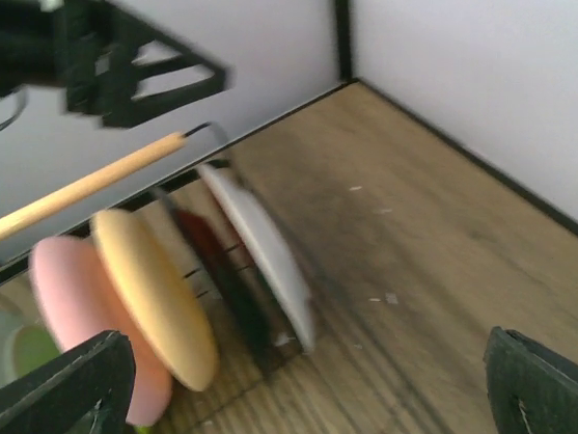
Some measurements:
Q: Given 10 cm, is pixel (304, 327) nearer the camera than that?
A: no
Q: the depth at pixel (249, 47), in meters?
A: Pixel (249, 47) sits about 0.673 m away.
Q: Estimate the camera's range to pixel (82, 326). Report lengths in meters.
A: 0.304 m or so.
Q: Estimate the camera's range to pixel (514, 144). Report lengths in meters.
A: 0.550 m or so.
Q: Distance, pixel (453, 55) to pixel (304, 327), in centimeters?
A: Close to 45.6 cm.
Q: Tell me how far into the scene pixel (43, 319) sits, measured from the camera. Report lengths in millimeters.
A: Depth: 550 mm.
